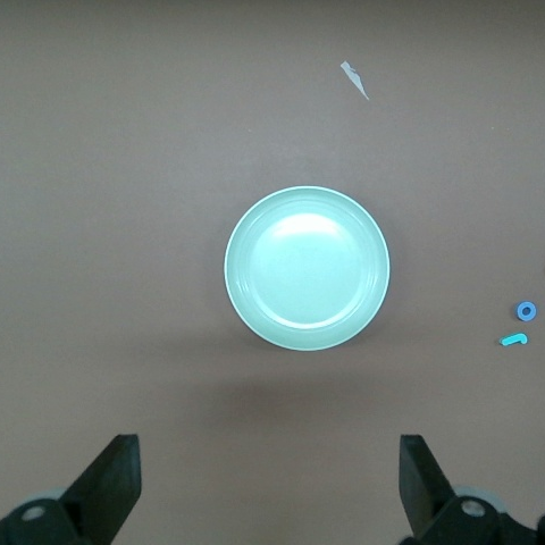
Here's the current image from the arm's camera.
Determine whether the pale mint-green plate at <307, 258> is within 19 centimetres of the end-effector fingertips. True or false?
false
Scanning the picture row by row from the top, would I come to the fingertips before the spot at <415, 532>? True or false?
true
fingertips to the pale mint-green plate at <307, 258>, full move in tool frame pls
2.0 centimetres to the right, 5.2 centimetres up, 38.8 centimetres forward
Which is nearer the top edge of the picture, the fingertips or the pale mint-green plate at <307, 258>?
the pale mint-green plate at <307, 258>
